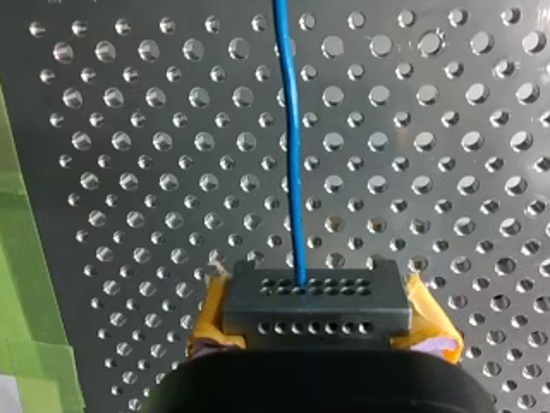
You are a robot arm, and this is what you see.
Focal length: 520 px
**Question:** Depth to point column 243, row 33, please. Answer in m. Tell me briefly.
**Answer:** Point column 243, row 33 lies at roughly 0.222 m from the camera.

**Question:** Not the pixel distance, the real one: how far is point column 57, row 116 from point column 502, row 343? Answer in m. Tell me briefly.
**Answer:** Point column 57, row 116 and point column 502, row 343 are 0.244 m apart.

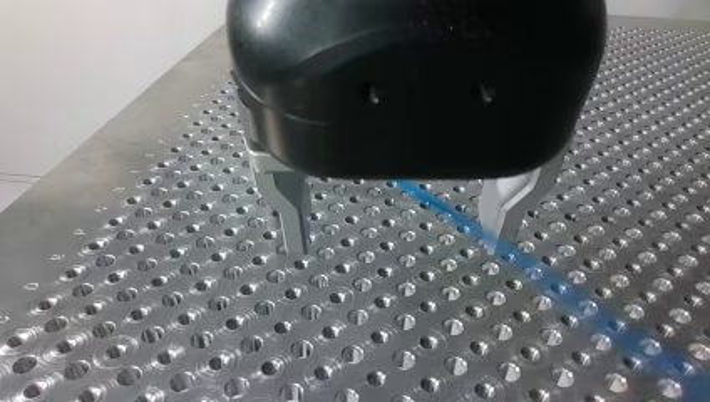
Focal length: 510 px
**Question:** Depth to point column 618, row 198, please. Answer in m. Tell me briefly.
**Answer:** Point column 618, row 198 lies at roughly 0.301 m from the camera.

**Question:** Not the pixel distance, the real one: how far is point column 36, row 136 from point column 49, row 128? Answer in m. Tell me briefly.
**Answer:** Point column 36, row 136 and point column 49, row 128 are 0.056 m apart.

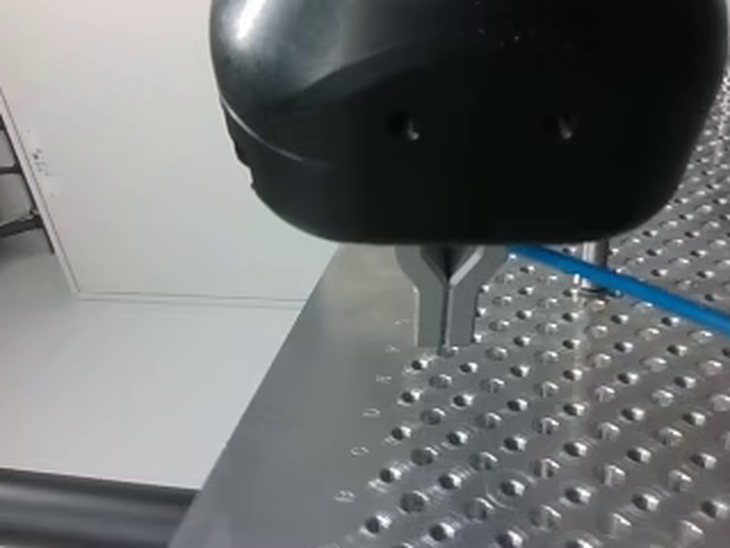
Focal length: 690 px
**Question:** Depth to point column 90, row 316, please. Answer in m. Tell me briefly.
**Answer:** Point column 90, row 316 lies at roughly 1.621 m from the camera.

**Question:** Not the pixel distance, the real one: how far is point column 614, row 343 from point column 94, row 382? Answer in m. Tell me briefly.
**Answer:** Point column 614, row 343 and point column 94, row 382 are 1.305 m apart.

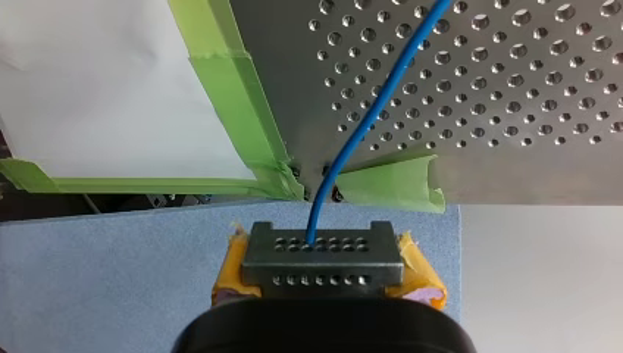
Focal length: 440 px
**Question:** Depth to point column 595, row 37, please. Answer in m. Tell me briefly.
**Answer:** Point column 595, row 37 lies at roughly 0.233 m from the camera.

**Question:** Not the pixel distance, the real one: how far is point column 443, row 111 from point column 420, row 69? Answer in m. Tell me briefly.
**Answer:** Point column 443, row 111 and point column 420, row 69 are 0.039 m apart.

